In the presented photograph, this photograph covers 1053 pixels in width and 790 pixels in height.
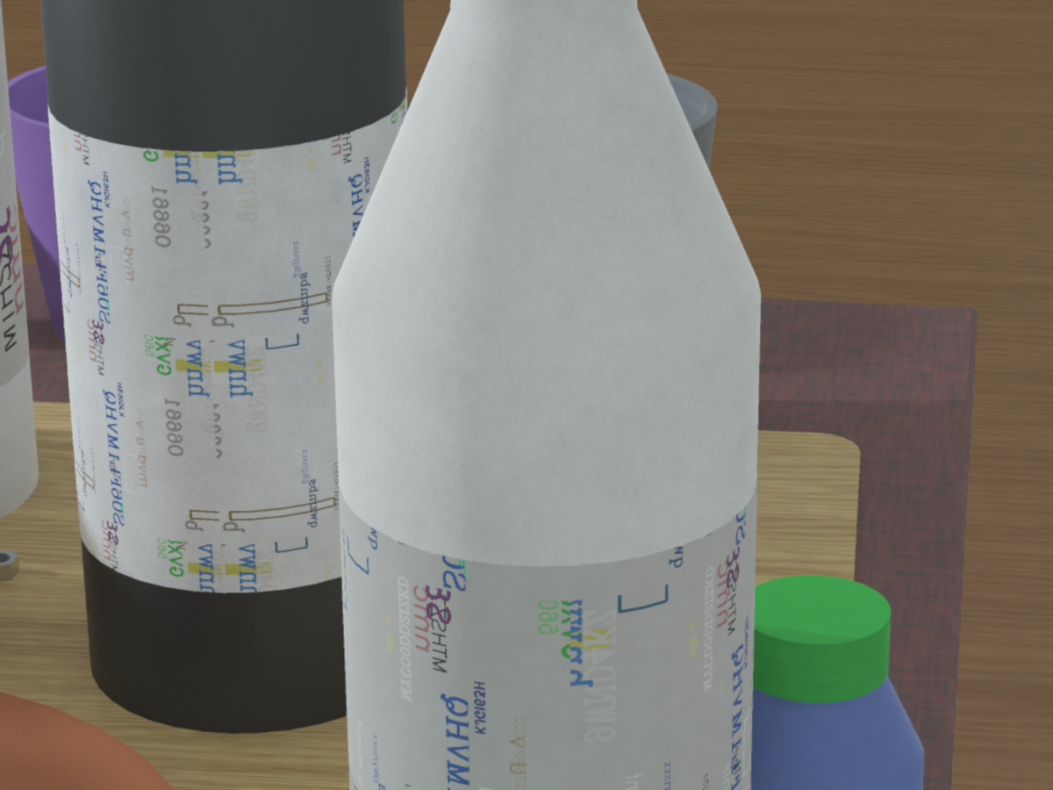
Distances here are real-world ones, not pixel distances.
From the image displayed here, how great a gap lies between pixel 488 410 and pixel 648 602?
0.152 ft

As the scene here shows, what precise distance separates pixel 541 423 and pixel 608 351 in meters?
0.017

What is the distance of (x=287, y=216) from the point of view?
719 mm

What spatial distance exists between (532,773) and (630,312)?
0.284 ft

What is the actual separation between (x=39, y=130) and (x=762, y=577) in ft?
0.949

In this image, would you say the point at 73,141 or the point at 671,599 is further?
the point at 73,141

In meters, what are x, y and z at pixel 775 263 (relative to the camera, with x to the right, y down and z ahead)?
(0.254, -0.134, 3.099)

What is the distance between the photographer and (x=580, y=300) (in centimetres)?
50.5

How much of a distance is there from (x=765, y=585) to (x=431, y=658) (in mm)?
103

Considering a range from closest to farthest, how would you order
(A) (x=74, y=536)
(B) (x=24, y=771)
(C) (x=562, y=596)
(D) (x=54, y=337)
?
(C) (x=562, y=596)
(B) (x=24, y=771)
(A) (x=74, y=536)
(D) (x=54, y=337)

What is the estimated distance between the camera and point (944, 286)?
303.5 centimetres

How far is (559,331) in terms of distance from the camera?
0.505 meters

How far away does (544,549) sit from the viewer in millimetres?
518

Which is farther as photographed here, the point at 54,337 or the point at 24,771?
the point at 54,337

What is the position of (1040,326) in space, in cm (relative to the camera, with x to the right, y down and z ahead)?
(49.6, -6.6, 293.3)

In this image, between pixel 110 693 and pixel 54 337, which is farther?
pixel 54 337

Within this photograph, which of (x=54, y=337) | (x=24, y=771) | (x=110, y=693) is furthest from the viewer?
(x=54, y=337)

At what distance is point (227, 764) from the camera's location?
2.481 feet

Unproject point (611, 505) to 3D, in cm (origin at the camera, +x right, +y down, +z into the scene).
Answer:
(1.4, 1.9, 51.6)

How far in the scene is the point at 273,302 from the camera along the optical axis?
726mm

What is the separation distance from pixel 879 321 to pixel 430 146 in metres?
0.534

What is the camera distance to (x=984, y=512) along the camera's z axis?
2553 mm

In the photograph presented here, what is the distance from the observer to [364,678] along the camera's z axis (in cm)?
55.0
